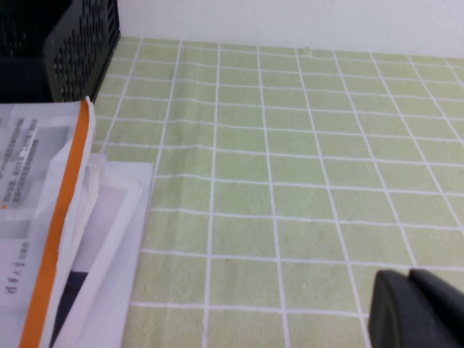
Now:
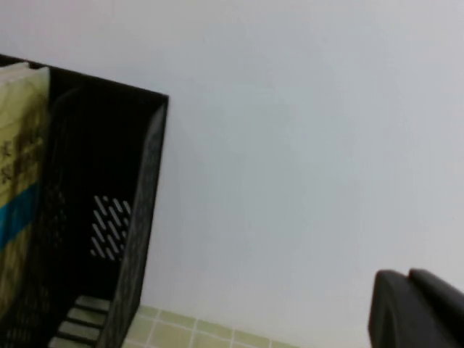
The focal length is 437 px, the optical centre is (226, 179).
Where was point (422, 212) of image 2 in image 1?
out of view
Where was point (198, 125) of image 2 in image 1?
out of view
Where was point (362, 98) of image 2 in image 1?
out of view
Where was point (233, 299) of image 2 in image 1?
[212, 7]
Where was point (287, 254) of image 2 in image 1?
out of view
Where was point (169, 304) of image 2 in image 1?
[149, 28]
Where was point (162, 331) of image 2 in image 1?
[148, 50]
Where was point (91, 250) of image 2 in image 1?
out of view
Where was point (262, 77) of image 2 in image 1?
out of view
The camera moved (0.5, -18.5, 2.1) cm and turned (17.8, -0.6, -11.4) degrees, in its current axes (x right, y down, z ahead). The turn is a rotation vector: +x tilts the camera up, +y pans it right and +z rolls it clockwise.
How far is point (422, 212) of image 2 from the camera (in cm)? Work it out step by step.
Match in image 1: out of view, so can't triangulate
Estimated depth ≈ 49.1 cm
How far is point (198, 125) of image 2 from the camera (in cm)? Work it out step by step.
Match in image 1: out of view, so can't triangulate
Estimated depth ≈ 46.2 cm
